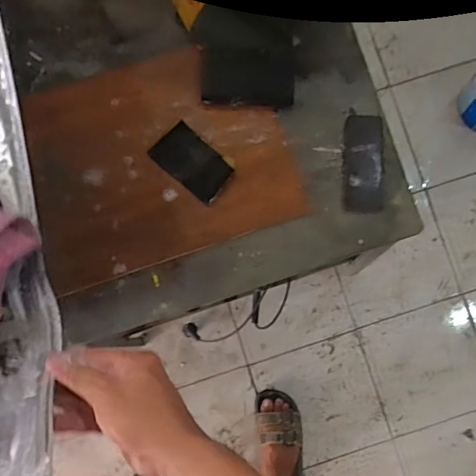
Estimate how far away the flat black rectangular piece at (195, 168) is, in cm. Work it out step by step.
Edge pixels: (162, 136), (222, 189)
Physical span ≈ 11.5 cm
Span in the image = √((222 − 162)² + (189 − 136)²) = 80 px
Focal length ≈ 500 px
Depth = focal length × physical span / span in the image = 500 × 11.5 / 80 = 71.9 cm
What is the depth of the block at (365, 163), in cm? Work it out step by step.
Edge pixels: (363, 115), (362, 213)
Physical span ≈ 14.3 cm
Span in the image = √((363 − 362)² + (213 − 115)²) = 98 px
Depth = focal length × physical span / span in the image = 500 × 14.3 / 98 = 73.0 cm
